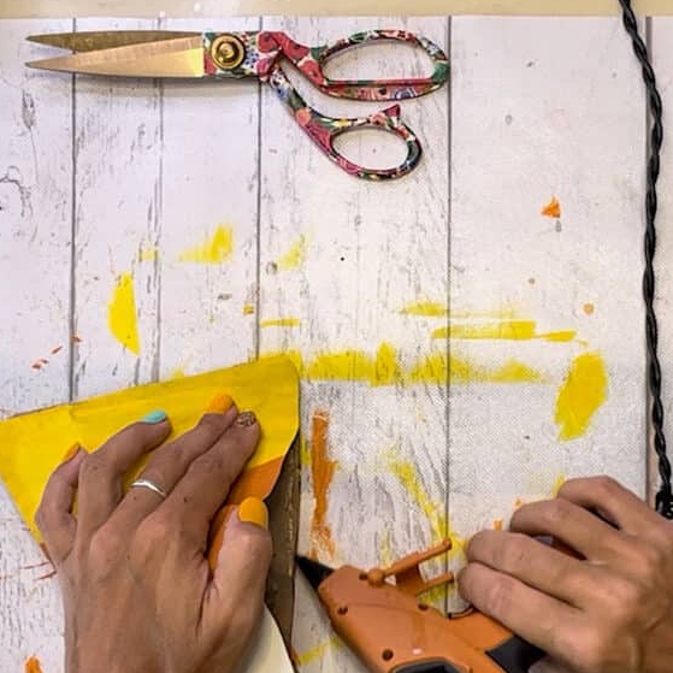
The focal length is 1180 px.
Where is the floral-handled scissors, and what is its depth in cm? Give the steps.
Position in the image: (265, 70)
Endpoints: (31, 36), (438, 88)
Span in pixels = sqrt((438 - 31)^2 + (88 - 36)^2) = 410 px
Actual span: about 22.9 cm
Depth = focal length * actual span / span in pixels = 1180 * 22.9 / 410 = 65.9 cm
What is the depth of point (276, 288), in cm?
66.8
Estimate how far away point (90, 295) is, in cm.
66.8
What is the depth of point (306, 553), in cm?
66.1
